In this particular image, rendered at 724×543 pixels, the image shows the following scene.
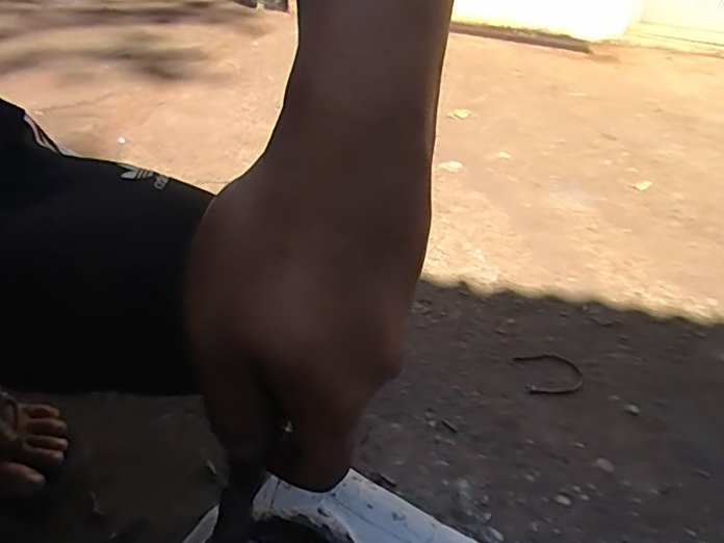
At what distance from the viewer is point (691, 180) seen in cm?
155.6

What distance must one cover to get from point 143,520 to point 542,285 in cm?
73.9

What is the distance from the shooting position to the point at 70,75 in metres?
1.63

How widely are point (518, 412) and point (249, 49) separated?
1.79 meters

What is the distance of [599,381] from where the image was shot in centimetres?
86.7

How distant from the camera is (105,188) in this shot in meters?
0.50

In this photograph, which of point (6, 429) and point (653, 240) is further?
point (653, 240)

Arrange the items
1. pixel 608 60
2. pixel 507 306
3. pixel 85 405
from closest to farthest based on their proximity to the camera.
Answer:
pixel 85 405 → pixel 507 306 → pixel 608 60

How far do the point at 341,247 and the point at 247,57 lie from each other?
6.929ft

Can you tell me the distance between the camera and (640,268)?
3.768 ft

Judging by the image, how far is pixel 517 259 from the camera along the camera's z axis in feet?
3.66

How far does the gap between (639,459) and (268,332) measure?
0.72 metres

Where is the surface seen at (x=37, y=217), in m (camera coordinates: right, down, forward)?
(-0.242, -0.040, 0.446)

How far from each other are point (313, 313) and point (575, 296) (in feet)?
3.13

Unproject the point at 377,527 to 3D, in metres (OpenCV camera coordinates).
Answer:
(0.007, 0.126, 0.295)

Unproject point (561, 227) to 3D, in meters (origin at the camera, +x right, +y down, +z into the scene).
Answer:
(0.417, -0.092, 1.251)

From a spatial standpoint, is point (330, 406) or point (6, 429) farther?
point (6, 429)

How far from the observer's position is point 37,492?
59.8 cm

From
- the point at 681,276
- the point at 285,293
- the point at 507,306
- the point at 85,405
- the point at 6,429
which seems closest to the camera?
the point at 285,293

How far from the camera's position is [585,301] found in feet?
3.37

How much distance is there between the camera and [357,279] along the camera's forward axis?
0.17 metres

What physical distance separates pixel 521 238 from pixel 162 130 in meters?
0.87

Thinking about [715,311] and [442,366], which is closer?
[442,366]
